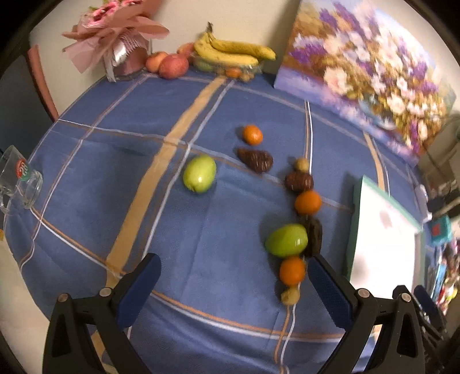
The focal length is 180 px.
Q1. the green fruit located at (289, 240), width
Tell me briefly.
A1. Somewhere near 35 millimetres.

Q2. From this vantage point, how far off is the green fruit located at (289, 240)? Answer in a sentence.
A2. I'd say 184 millimetres.

